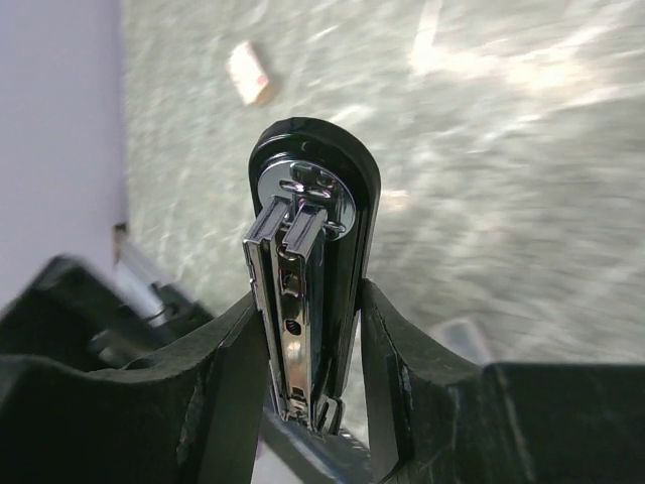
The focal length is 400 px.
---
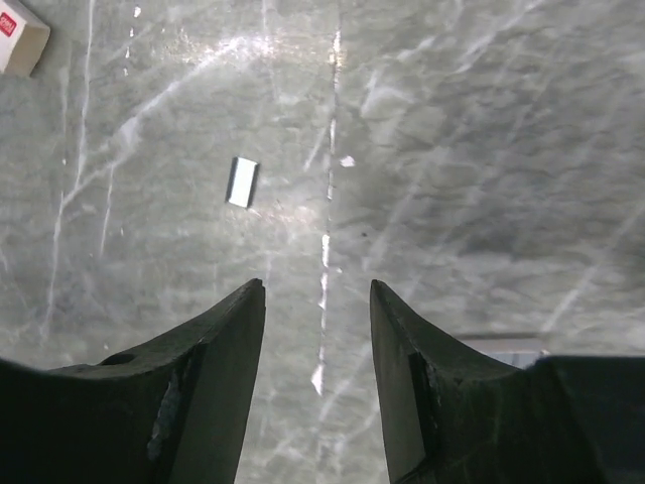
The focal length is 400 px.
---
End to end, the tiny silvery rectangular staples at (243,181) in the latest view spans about 26 mm.
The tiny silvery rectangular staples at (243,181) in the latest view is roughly 15 mm across.
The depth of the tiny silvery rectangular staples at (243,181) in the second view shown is 216 mm.
